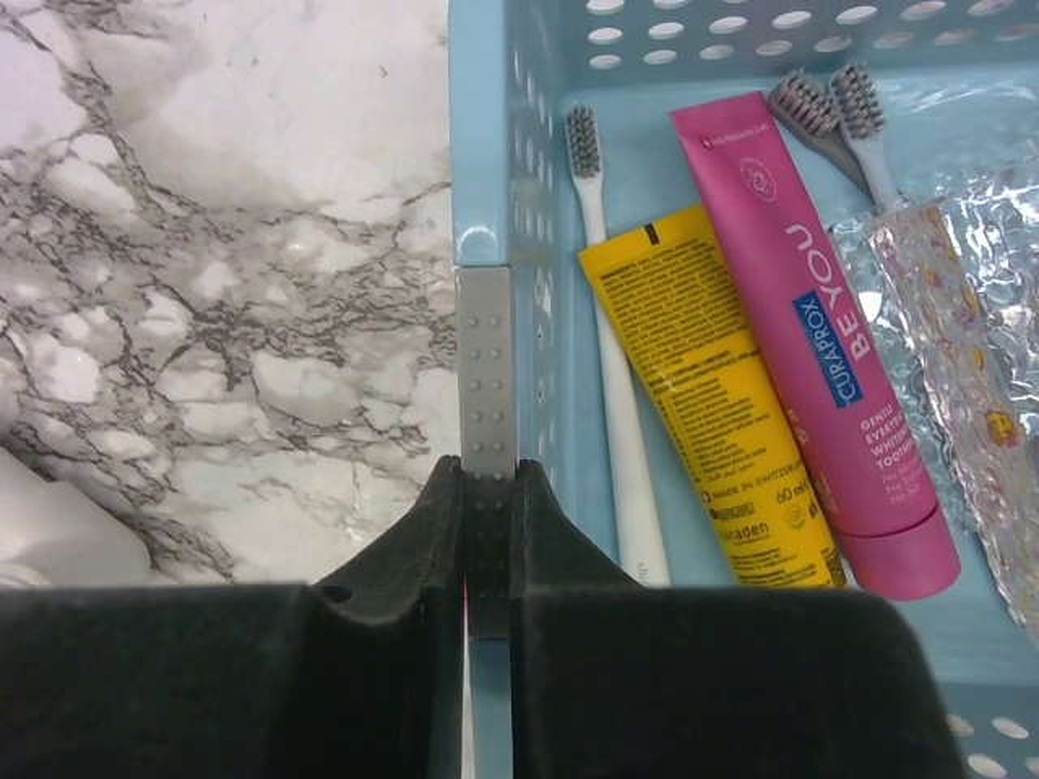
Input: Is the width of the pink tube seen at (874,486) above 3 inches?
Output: No.
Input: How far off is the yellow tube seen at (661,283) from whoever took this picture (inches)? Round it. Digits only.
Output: 7
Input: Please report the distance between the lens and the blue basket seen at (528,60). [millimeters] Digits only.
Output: 138
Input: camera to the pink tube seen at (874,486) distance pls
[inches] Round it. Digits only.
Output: 7
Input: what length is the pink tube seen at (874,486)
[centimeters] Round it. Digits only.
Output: 15
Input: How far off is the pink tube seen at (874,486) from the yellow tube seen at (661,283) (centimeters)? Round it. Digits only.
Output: 8
